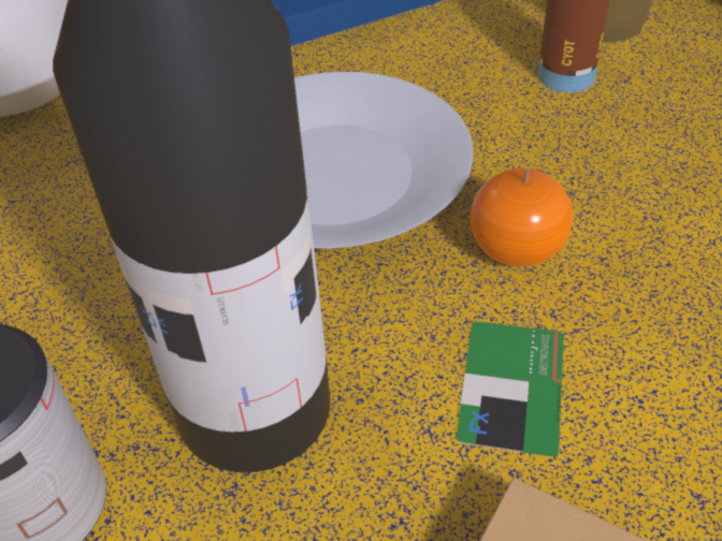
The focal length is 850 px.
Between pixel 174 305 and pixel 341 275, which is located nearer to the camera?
pixel 174 305

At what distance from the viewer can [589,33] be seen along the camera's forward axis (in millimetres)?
640

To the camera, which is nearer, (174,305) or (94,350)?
(174,305)

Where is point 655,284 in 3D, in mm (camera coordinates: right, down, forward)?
(182, 9, 534)

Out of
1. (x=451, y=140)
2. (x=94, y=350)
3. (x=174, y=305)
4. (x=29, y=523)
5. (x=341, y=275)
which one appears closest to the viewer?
(x=174, y=305)

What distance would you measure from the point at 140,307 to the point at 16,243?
0.25 metres

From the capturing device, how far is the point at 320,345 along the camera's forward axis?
0.43 meters

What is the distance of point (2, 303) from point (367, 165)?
0.27 metres

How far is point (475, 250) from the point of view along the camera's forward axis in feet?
1.84

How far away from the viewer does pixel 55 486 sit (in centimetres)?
38.9

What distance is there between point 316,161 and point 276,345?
26.3cm

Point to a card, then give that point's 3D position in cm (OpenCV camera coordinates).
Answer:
(513, 389), at (8.5, 6.7, 48.3)

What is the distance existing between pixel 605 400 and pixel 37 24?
22.84 inches

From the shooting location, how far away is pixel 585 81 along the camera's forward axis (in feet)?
2.20

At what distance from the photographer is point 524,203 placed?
509mm

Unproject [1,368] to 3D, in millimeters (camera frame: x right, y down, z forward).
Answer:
(-157, 43, 368)

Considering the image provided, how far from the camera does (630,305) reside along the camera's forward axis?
20.60 inches

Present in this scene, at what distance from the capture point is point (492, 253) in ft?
1.74
